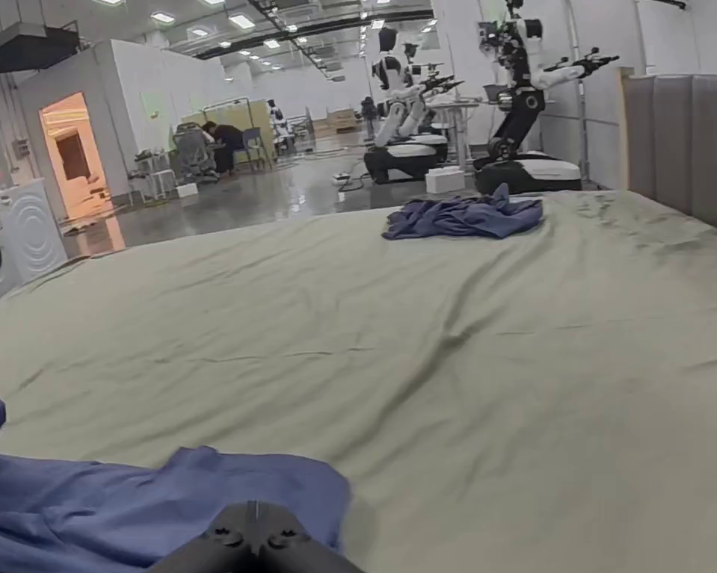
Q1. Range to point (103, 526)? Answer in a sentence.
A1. Point (103, 526) sits 0.237 m from the camera.

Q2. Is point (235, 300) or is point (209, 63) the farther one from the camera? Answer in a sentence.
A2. In this photo, of point (235, 300) and point (209, 63), the more distant one is point (209, 63).

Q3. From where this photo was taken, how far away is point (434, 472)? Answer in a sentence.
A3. Point (434, 472) appears at a camera distance of 0.319 m.

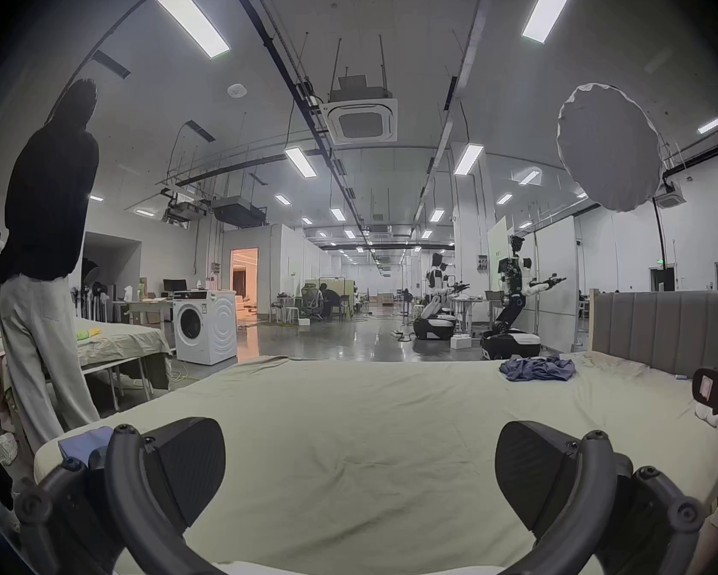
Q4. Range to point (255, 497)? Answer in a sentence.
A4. Point (255, 497) sits 0.255 m from the camera.

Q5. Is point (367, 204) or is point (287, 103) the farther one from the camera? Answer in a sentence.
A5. In this photo, of point (367, 204) and point (287, 103), the more distant one is point (367, 204).

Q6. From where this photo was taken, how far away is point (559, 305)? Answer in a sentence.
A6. Point (559, 305) appears at a camera distance of 2.521 m.

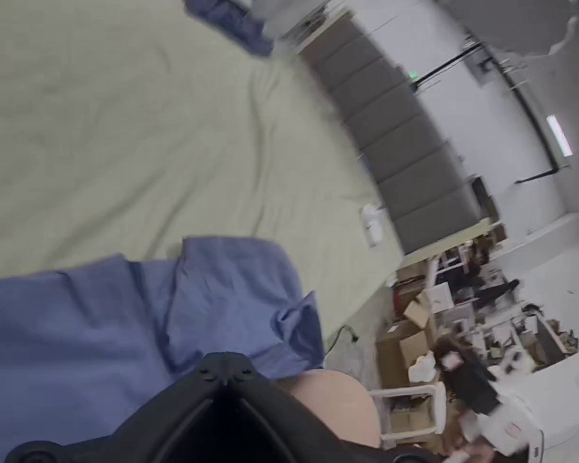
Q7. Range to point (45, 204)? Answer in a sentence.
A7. Point (45, 204) sits 0.162 m from the camera.

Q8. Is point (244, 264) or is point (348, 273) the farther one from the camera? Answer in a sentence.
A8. In this photo, of point (244, 264) and point (348, 273), the more distant one is point (348, 273).

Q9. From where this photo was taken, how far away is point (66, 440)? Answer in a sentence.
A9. Point (66, 440) appears at a camera distance of 0.098 m.

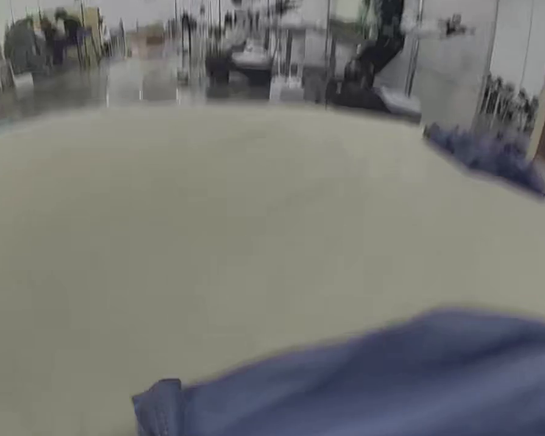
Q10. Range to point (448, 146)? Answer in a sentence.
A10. Point (448, 146) sits 0.725 m from the camera.

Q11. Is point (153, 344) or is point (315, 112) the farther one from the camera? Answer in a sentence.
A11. In this photo, of point (153, 344) and point (315, 112), the more distant one is point (315, 112).

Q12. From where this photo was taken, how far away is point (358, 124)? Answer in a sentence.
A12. Point (358, 124) appears at a camera distance of 0.831 m.

